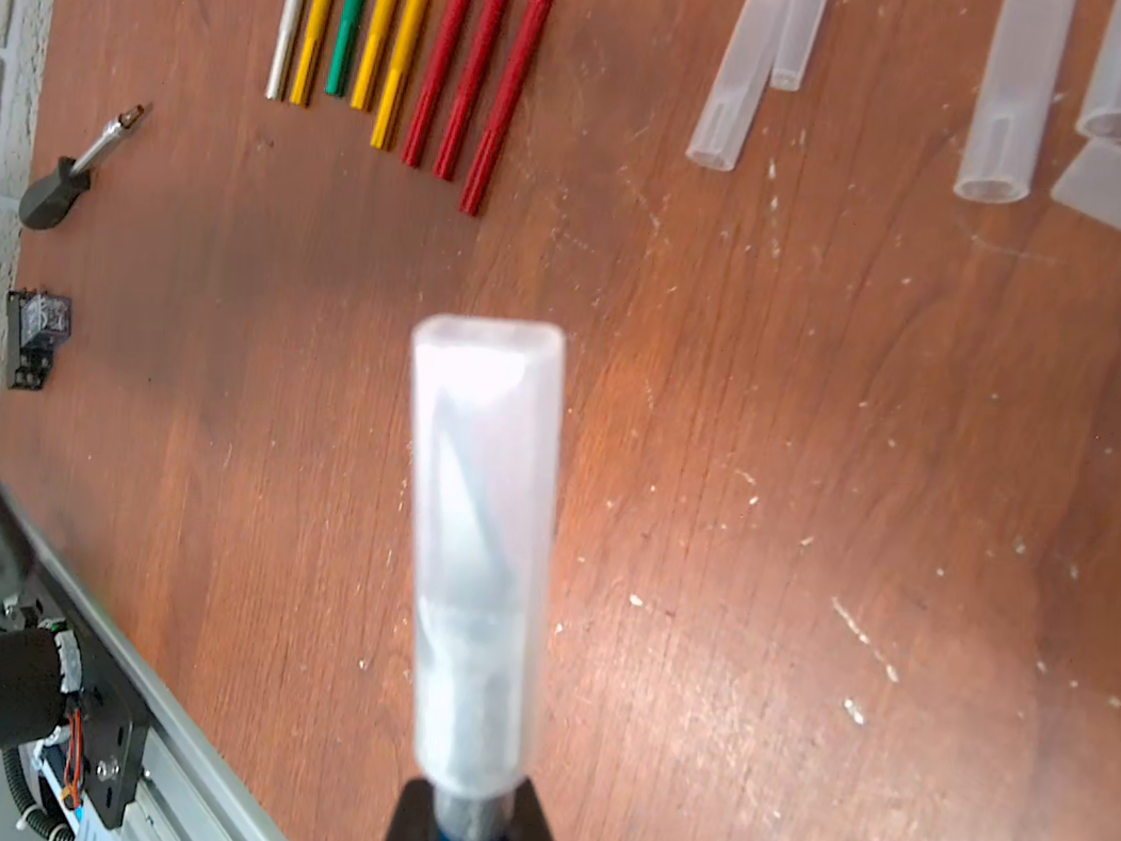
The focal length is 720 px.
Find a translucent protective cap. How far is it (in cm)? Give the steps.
Position in the image: (488, 368)
Edges: (488, 320), (488, 798)
Size in pixels = 798 - 320 = 478 px
Real size ~ 4.6 cm
Distance from the camera = focal length * real size / size in pixels = 720 * 4.6 / 478 = 6.9 cm
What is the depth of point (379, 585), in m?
0.27
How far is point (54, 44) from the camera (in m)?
0.55
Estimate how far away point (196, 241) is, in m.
0.38
